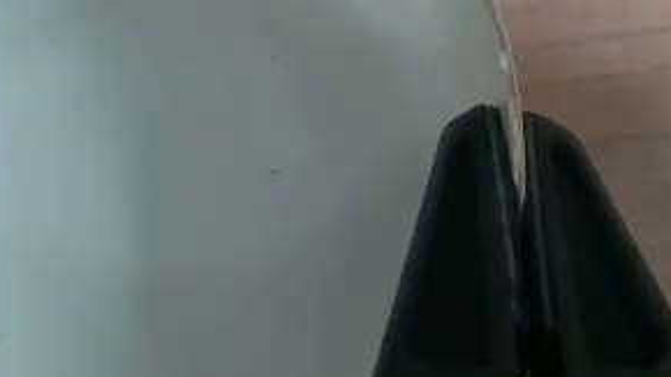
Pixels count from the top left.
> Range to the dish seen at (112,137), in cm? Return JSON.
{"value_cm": 16}
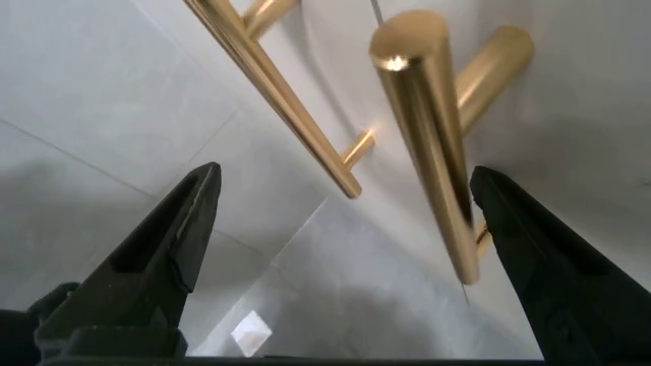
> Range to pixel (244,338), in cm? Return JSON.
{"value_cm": 105}
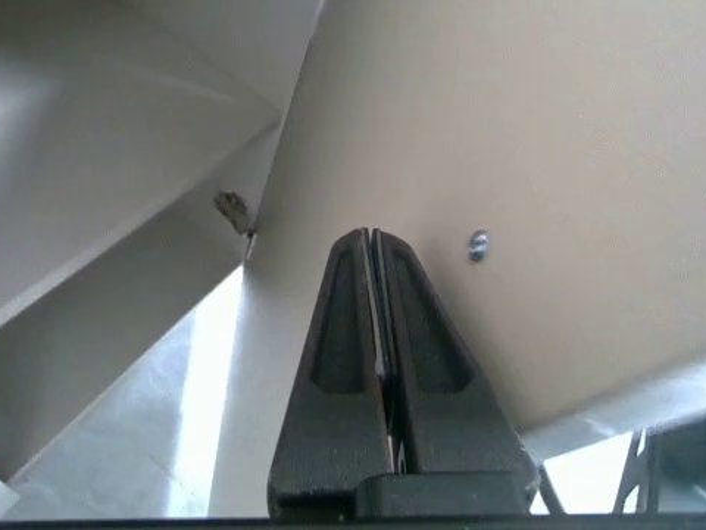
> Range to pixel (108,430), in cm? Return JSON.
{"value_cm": 68}
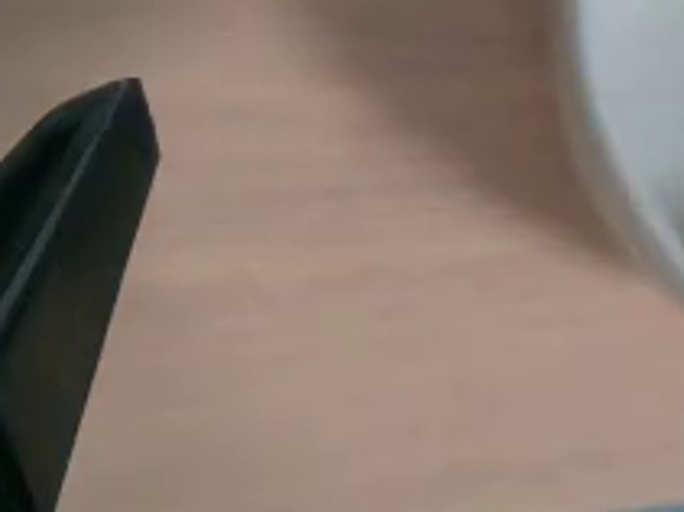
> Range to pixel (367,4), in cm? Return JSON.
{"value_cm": 24}
